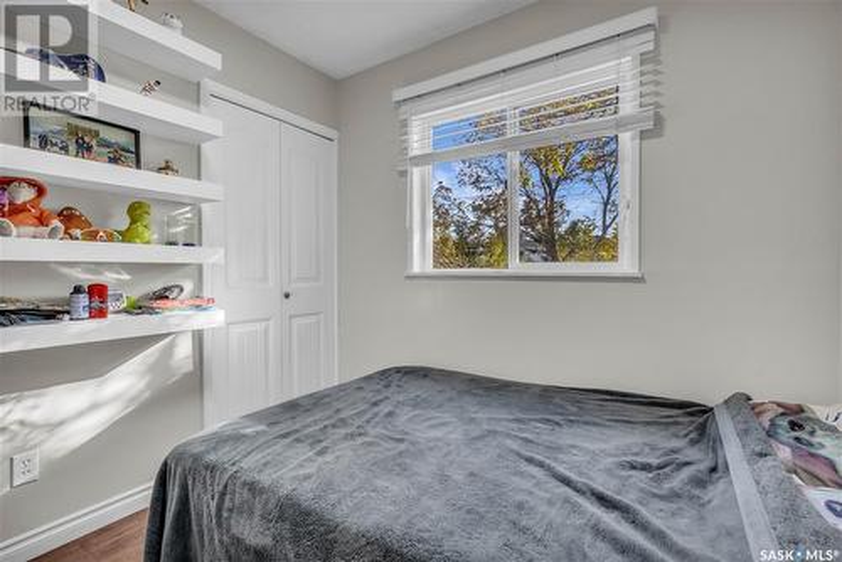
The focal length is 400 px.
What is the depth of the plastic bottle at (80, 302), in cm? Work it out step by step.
Edge pixels: (79, 284), (79, 319)
Real size ~ 13.9 cm
Size in pixels = 319 - 284 = 35 px
Depth = focal length * real size / size in pixels = 400 * 13.9 / 35 = 158.9 cm
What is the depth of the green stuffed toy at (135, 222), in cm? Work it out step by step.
Edge pixels: (136, 200), (136, 243)
Real size ~ 19.2 cm
Size in pixels = 243 - 200 = 43 px
Depth = focal length * real size / size in pixels = 400 * 19.2 / 43 = 178.6 cm
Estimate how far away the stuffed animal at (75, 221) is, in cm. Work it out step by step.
Edge pixels: (57, 212), (91, 239)
Real size ~ 17.2 cm
Size in pixels = sqrt((91 - 57)**2 + (239 - 212)**2) = 43 px
Depth = focal length * real size / size in pixels = 400 * 17.2 / 43 = 160.0 cm
